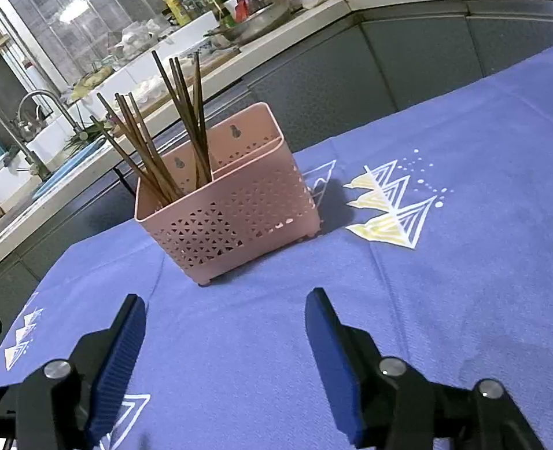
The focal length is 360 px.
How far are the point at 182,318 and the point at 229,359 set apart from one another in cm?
9.0

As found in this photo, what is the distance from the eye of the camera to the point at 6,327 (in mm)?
821

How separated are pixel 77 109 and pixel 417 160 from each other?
3.997ft

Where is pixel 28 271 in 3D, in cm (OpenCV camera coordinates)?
(-67.1, 13.7, 79.5)

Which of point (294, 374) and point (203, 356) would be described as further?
point (203, 356)

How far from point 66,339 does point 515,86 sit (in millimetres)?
704

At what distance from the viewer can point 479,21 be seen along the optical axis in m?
0.51

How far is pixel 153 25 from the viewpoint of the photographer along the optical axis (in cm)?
115.3

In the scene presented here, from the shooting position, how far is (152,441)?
0.25 m

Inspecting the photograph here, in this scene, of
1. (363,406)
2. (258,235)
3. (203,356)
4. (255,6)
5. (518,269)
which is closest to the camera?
(363,406)

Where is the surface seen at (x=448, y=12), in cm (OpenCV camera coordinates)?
(36.2, -41.2, 56.0)

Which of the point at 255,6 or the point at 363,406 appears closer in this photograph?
the point at 363,406

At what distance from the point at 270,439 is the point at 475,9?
718 millimetres

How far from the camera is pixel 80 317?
0.45 m

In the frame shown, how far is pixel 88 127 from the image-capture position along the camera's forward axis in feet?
3.50

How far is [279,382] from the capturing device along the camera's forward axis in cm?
25.3

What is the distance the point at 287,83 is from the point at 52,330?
75.5cm

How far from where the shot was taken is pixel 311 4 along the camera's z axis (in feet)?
3.04

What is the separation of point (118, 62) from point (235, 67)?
0.66m

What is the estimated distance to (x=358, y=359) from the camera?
85 millimetres

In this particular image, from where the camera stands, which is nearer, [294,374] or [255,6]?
[294,374]

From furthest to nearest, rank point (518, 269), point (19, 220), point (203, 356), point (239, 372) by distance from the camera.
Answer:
point (19, 220)
point (203, 356)
point (239, 372)
point (518, 269)

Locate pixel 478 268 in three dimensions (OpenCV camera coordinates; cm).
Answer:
(15.6, 3.4, 23.9)
